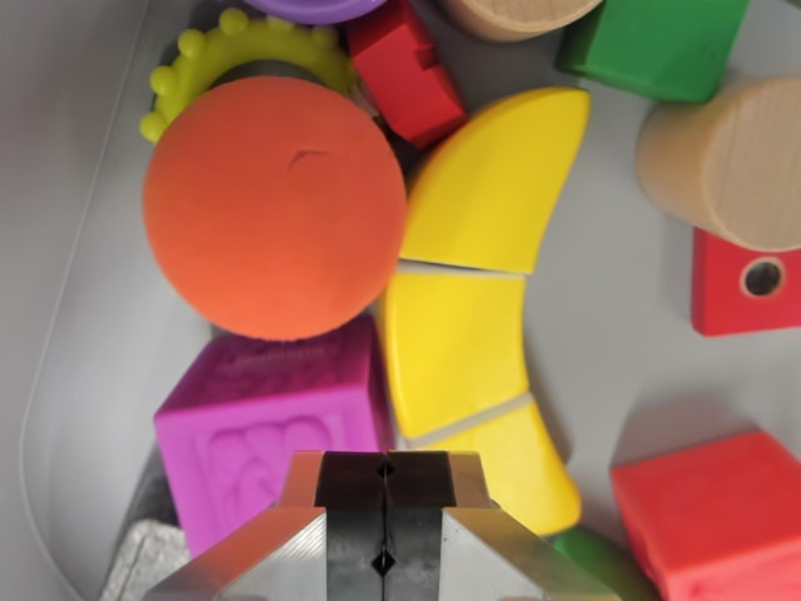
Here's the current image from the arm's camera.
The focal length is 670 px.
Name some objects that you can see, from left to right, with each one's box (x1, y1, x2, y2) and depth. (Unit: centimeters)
- orange ball: [144, 76, 406, 339]; 12.6 cm
- purple cube: [154, 317, 393, 556]; 16.1 cm
- red block with hole: [348, 0, 467, 148]; 14.2 cm
- green block: [553, 527, 661, 601]; 22.5 cm
- green block: [557, 0, 750, 101]; 15.2 cm
- red block: [612, 431, 801, 601]; 19.1 cm
- wooden cylinder: [637, 78, 801, 252]; 15.1 cm
- red block with hole: [692, 229, 801, 336]; 19.6 cm

